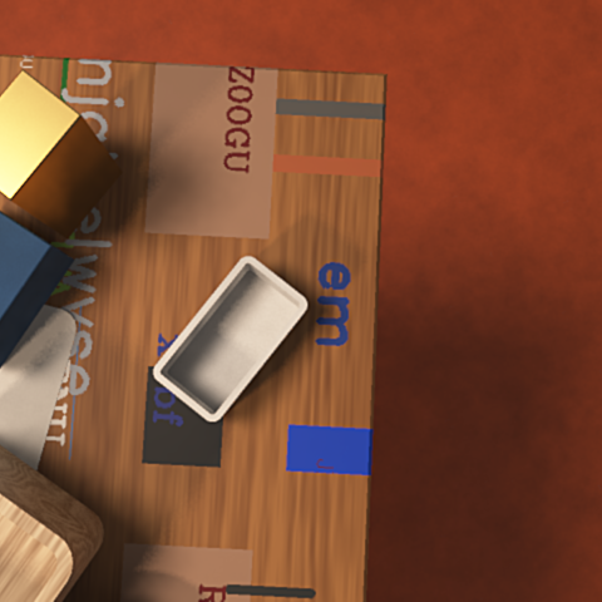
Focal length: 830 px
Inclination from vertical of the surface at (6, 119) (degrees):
90 degrees
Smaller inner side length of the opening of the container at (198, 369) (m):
0.035 meters
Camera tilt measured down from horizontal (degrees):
84 degrees
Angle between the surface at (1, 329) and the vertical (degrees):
1 degree
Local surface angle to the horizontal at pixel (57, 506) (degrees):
90 degrees
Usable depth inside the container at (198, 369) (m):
0.029 meters
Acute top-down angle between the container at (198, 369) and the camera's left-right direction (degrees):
52 degrees
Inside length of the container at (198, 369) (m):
0.071 meters
